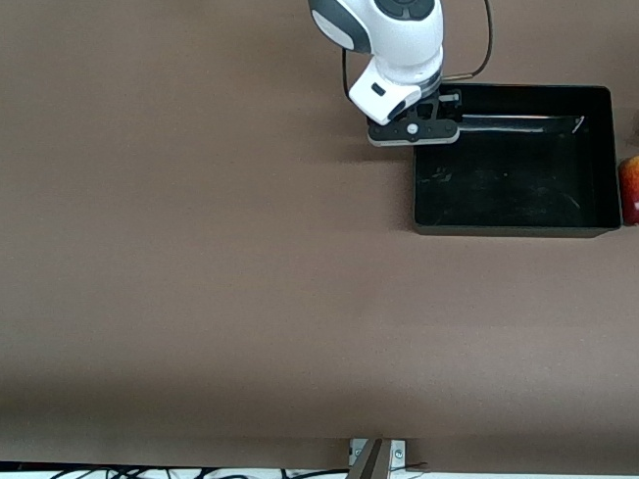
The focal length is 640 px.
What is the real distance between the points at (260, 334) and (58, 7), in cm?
73.6
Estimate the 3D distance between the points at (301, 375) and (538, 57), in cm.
69.5
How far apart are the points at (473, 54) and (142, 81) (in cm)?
60.9
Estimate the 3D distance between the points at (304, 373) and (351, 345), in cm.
8.5
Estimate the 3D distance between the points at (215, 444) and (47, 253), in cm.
42.2
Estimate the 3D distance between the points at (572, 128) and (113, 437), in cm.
89.9
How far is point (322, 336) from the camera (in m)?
1.019
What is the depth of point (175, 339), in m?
1.018
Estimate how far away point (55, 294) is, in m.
1.038
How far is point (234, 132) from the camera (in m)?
1.133
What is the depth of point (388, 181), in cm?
110.5
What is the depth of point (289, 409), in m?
0.987
